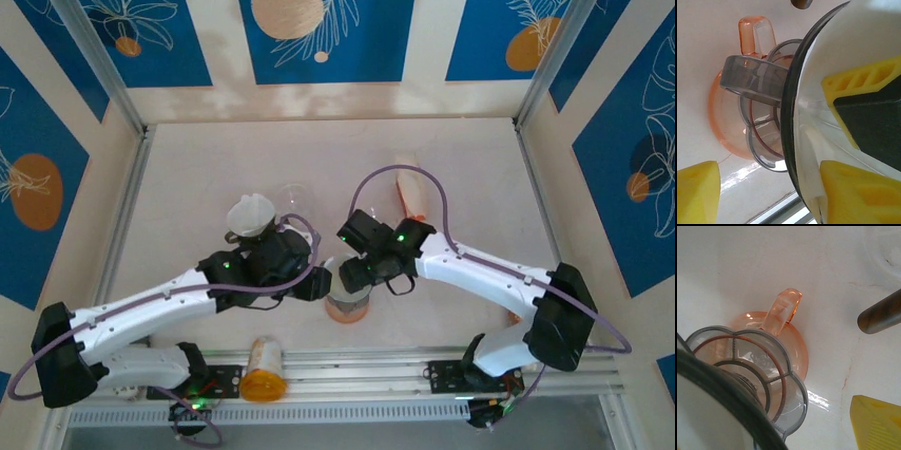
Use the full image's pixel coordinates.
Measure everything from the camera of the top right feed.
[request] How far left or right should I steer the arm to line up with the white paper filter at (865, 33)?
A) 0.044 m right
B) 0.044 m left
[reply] A
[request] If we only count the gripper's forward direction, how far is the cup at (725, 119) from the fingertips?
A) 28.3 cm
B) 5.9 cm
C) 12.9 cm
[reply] C
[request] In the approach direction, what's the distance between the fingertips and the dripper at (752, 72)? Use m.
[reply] 0.021 m.
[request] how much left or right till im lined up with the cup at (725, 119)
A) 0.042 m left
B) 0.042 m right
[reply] A
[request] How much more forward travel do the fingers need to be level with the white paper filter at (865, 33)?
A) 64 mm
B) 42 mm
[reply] B
